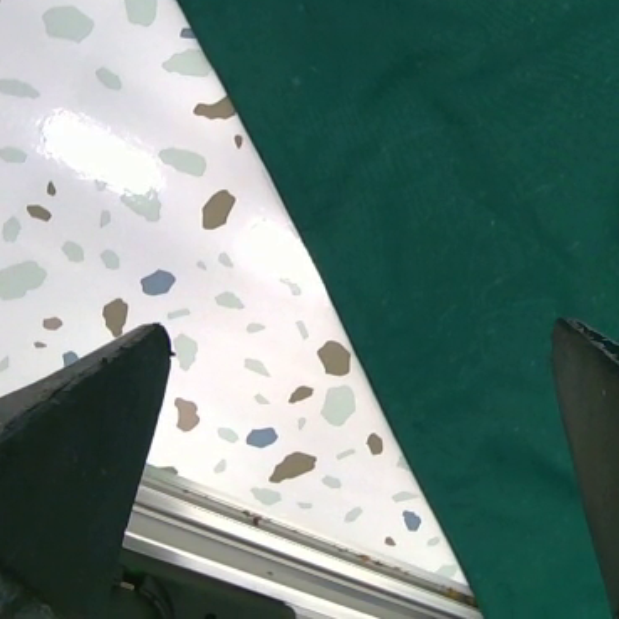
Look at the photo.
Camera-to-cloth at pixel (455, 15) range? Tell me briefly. About 30.3cm from the camera.
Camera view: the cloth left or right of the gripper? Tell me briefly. From what I can see, right.
